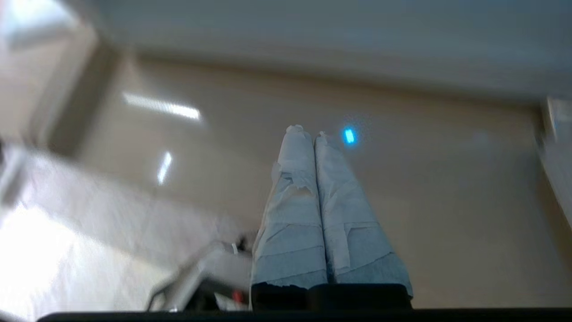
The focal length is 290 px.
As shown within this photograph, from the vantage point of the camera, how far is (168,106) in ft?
0.875

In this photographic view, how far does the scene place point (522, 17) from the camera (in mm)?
159

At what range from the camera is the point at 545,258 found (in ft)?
0.572

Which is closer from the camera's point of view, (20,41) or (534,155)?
(534,155)

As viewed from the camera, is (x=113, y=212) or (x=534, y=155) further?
(x=113, y=212)

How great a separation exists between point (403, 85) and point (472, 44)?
58 mm

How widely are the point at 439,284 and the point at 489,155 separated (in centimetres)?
9.1

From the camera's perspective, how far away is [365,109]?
22.1 cm

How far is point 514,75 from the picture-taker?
16.9 centimetres

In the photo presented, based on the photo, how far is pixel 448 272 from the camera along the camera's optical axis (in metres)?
0.185

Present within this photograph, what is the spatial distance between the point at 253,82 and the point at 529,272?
23.3 centimetres

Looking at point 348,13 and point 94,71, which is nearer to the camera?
point 348,13

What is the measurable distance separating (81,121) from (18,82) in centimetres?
12.2

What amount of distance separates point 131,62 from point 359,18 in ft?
0.750

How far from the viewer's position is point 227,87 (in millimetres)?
256

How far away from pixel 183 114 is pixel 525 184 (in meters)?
0.262

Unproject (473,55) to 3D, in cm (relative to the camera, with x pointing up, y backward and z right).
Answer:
(6.0, -16.6, 10.7)

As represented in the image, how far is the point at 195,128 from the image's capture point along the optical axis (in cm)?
25.4

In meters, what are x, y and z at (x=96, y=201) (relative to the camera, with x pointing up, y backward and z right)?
(-0.037, -0.268, -0.174)

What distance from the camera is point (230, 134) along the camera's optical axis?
0.244m

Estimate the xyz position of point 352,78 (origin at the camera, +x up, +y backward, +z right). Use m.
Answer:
(0.065, -0.229, 0.052)
